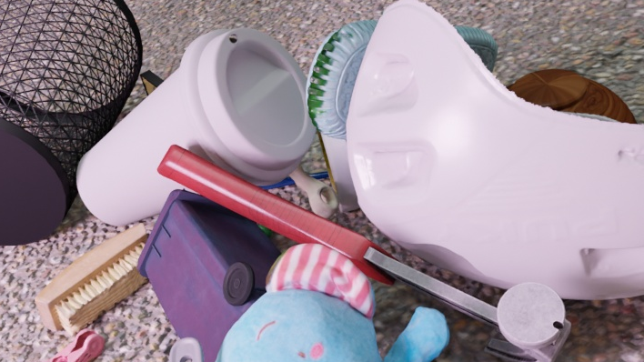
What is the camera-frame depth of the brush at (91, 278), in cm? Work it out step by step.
Edge pixels: (38, 309), (148, 232)
Real size parallel to the image plane ≈ 11.7 cm
Size in pixels = √((148 − 38)² + (309 − 232)²) = 134 px
Focal length ≈ 830 px
Distance = focal length × real size / size in pixels = 830 × 11.7 / 134 = 72.5 cm
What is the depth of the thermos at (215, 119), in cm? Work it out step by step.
Edge pixels: (76, 171), (307, 107)
Real size parallel to the image plane ≈ 21.1 cm
Size in pixels = √((307 − 76)² + (171 − 107)²) = 240 px
Distance = focal length × real size / size in pixels = 830 × 21.1 / 240 = 73.0 cm
